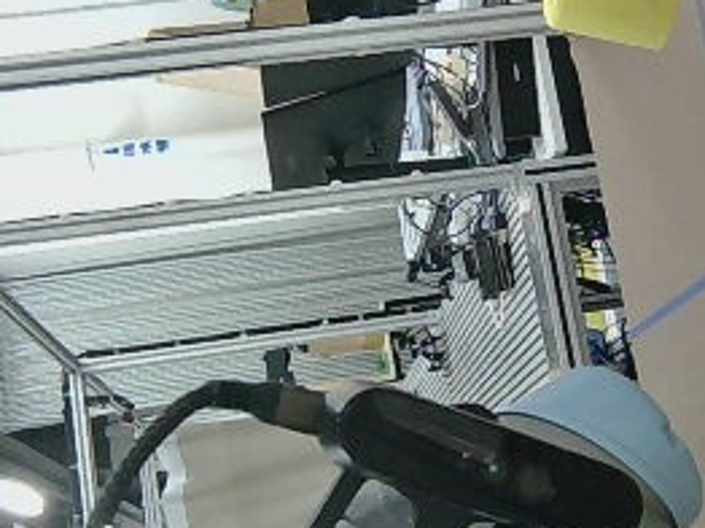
Please report the distance between the lens and the spot at pixel 665,90. About 1.15 metres from the camera.
From where the camera is, is the spot at pixel 692,381 the more distant one compared to the spot at pixel 612,184? no
Which sits further from the lens, the spot at pixel 639,76 or the spot at pixel 308,39? The spot at pixel 308,39 sits farther back.
How much distance separates the camera from the spot at pixel 211,47? I'd say 1.44 metres.
Need depth of the spot at pixel 620,63 from the camera. About 1.28 metres.
